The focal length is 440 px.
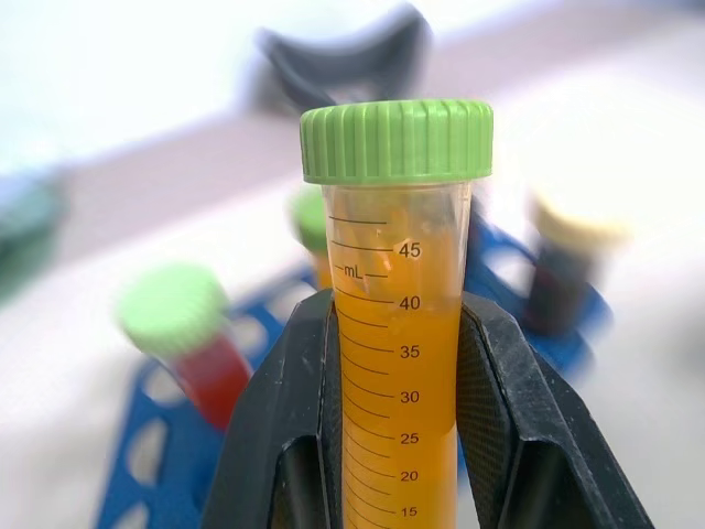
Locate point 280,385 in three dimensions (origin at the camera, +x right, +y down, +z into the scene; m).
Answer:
(-0.011, 0.018, 0.065)

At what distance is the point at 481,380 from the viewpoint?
71mm

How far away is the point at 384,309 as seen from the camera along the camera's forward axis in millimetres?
78

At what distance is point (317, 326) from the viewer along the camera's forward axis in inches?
3.11

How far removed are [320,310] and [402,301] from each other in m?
0.018

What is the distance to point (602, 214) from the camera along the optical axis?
0.162m

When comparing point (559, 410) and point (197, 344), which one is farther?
point (197, 344)

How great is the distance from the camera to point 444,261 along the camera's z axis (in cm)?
7.7

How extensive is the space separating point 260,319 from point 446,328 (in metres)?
0.185

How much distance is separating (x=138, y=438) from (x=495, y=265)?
20.5 centimetres

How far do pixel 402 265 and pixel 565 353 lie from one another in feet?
0.551

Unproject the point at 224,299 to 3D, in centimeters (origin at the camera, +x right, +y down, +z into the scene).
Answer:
(-5.1, 1.4, 17.2)

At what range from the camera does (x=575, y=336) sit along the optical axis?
211 millimetres

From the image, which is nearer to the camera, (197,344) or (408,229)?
(408,229)

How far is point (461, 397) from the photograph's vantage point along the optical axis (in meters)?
0.086

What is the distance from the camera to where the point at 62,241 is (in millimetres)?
423

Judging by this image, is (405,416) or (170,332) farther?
(170,332)
